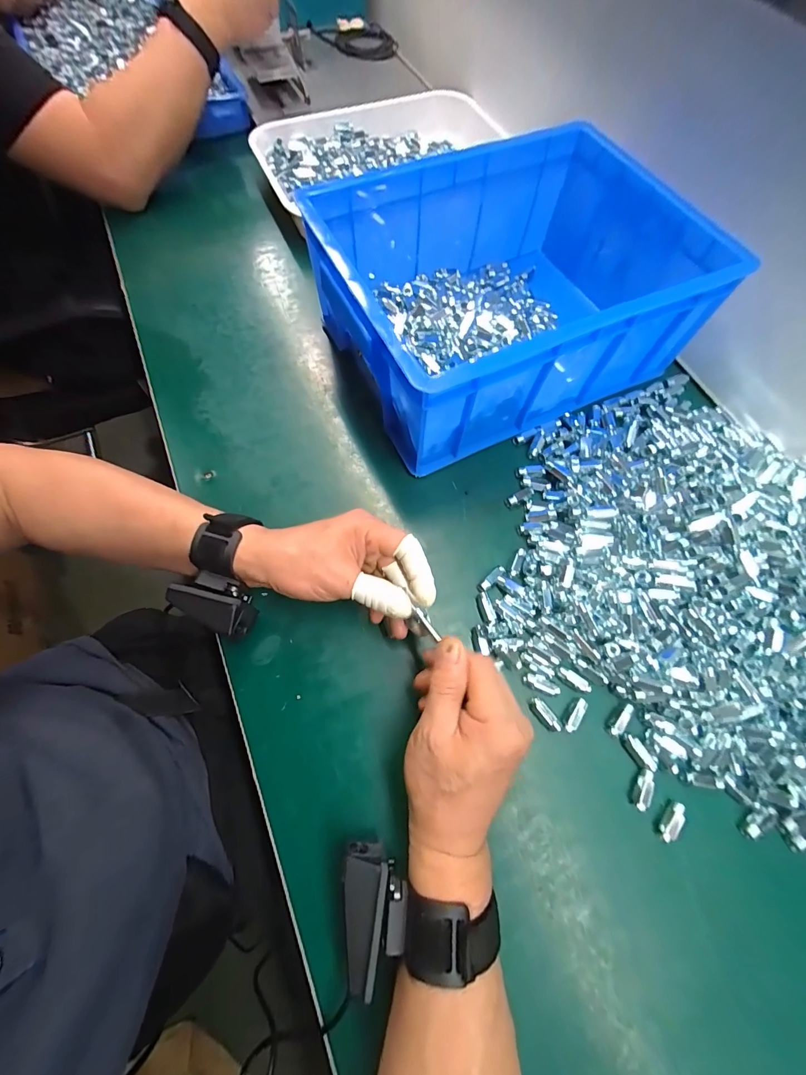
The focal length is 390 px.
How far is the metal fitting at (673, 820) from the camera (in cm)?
28.4
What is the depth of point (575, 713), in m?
0.302
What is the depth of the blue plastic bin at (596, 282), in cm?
40.3
